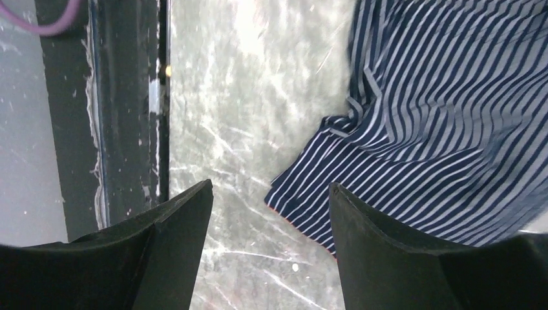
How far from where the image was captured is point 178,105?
0.247 m

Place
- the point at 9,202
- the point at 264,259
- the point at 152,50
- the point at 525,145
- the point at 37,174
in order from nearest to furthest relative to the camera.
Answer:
1. the point at 525,145
2. the point at 152,50
3. the point at 264,259
4. the point at 37,174
5. the point at 9,202

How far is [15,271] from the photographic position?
0.143 ft

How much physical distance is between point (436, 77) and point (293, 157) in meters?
0.120

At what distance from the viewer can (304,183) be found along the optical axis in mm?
234

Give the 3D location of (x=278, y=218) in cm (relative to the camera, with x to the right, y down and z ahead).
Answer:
(-0.1, 5.9, 25.7)

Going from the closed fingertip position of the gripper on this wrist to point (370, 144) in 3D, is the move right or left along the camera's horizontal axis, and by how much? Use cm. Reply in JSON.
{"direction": "right", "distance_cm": 7.2}

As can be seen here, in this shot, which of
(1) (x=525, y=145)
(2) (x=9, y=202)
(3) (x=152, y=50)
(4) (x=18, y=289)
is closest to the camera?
(4) (x=18, y=289)

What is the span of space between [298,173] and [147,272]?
0.536 ft

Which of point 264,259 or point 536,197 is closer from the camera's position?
point 536,197

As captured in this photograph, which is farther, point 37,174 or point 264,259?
point 37,174

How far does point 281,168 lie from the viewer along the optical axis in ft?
0.797

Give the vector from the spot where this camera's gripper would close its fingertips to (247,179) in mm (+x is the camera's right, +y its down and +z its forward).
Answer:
(-23, 4, 103)

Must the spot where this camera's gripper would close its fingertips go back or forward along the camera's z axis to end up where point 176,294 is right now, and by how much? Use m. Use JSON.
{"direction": "back", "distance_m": 0.050}

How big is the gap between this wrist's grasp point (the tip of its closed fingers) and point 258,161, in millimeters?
98

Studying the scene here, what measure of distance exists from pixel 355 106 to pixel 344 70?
0.098ft

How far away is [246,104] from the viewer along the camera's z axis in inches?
9.19

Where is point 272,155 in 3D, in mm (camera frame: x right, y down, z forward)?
(-6, 1, 241)

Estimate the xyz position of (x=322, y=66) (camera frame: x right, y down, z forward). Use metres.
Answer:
(0.033, -0.066, 0.212)

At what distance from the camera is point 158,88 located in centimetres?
24.6

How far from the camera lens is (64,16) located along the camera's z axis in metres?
0.239

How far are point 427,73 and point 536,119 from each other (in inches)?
2.98

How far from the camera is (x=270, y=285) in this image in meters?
0.280

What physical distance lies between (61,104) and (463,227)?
14.32 inches

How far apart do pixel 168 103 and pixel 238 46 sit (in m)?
0.082

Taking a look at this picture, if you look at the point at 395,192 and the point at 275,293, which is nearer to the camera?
the point at 395,192

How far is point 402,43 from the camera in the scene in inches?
7.35
